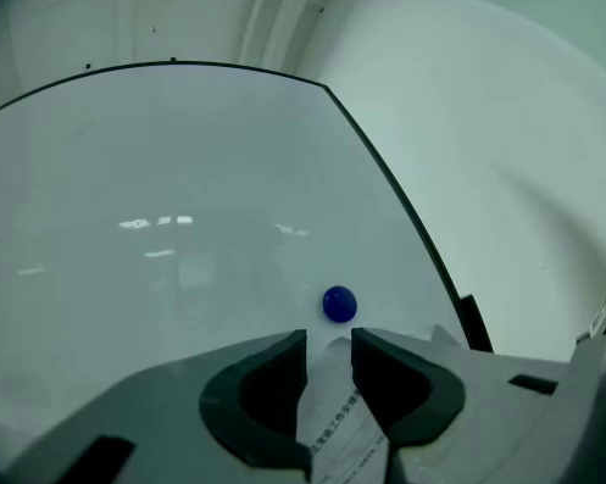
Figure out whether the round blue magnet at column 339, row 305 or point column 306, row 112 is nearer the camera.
the round blue magnet at column 339, row 305
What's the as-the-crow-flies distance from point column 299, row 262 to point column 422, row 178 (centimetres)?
71.4cm
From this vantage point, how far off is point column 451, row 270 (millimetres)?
531mm
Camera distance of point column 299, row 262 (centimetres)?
15.2cm
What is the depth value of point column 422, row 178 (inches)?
24.2in
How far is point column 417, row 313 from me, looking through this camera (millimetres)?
163mm
